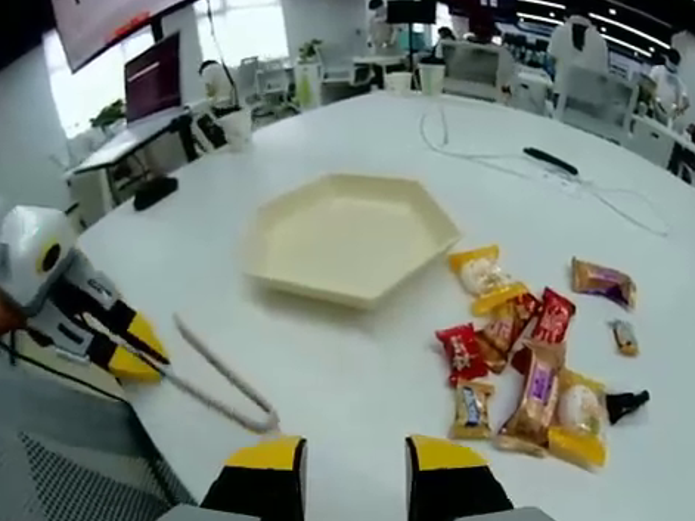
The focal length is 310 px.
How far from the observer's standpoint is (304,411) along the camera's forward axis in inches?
7.56

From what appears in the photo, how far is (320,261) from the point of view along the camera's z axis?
304mm

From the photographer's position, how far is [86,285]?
0.19 m

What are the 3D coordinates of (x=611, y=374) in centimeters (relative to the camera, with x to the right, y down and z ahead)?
(21.6, 8.6, 17.4)

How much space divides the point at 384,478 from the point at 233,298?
0.679ft

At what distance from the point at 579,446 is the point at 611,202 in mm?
442

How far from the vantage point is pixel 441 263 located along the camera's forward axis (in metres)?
0.29

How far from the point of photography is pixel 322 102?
11.562ft

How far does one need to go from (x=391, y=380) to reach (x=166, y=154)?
286.7cm

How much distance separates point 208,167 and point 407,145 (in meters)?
0.40

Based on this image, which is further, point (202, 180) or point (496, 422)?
point (202, 180)

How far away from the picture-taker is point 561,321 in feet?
0.68

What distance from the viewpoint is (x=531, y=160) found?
0.49 metres

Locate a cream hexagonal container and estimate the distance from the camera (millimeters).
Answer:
[351, 238], 328 millimeters

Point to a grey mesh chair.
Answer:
(12, 474)

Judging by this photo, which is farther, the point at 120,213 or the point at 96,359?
the point at 120,213

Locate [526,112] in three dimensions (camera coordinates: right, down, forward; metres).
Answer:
(0.579, -0.507, 0.832)

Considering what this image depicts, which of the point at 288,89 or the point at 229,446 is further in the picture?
the point at 288,89

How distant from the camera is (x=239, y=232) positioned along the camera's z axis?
372 mm
